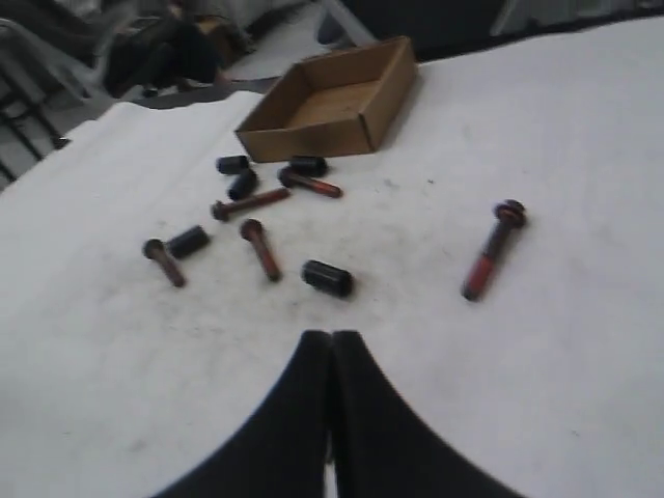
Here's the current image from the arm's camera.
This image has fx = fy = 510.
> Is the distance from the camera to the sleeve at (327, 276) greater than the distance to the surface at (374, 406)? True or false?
True
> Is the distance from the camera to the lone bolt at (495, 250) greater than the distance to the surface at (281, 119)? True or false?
False
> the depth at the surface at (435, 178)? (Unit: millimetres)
407 millimetres
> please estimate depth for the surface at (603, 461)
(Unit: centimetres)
21.8 centimetres
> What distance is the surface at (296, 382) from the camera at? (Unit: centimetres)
9.1 centimetres
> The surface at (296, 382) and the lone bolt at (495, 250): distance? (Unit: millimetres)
252 millimetres
